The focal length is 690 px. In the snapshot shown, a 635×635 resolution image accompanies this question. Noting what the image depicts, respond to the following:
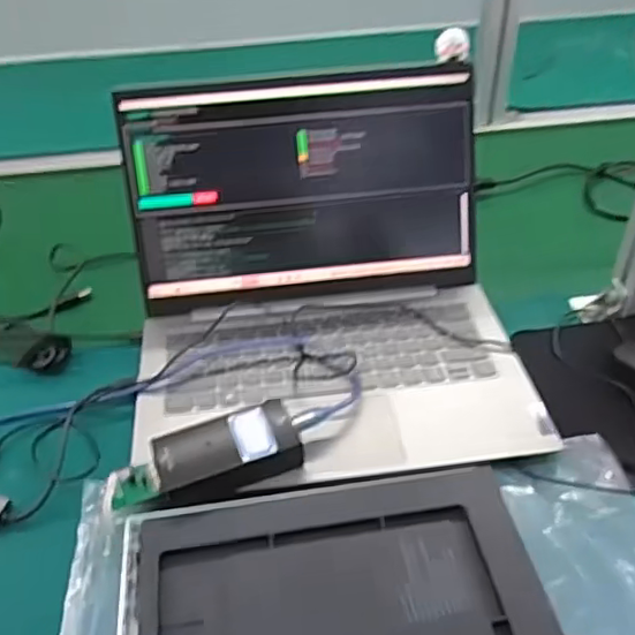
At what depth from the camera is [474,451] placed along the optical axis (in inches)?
20.37

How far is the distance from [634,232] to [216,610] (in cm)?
47.4

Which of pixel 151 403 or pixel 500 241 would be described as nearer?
pixel 151 403

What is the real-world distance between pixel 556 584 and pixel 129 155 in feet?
1.600

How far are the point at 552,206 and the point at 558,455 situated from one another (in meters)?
0.453

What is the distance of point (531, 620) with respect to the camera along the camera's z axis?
0.398 m

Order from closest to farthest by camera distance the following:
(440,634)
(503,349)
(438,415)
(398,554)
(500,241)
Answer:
(440,634)
(398,554)
(438,415)
(503,349)
(500,241)

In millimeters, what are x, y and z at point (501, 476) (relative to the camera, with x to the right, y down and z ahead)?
(138, 119, 511)

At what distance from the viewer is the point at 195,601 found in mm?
420

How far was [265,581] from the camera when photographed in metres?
0.427

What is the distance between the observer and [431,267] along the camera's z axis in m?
0.686

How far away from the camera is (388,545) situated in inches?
17.47

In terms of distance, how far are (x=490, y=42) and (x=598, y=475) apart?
0.661 metres

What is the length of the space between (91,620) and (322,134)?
17.34 inches

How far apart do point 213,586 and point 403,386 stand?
8.95 inches

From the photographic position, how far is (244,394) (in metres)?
0.569

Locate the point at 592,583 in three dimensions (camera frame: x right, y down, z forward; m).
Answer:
(0.180, 0.175, 0.445)

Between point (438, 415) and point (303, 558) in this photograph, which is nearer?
point (303, 558)

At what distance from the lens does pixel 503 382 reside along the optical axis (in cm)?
57.3

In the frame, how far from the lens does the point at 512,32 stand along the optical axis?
3.042 feet

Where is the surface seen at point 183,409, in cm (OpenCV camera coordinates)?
(-11.0, 7.6, 56.2)

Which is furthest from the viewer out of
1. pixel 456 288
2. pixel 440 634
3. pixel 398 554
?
pixel 456 288

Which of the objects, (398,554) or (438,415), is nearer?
(398,554)
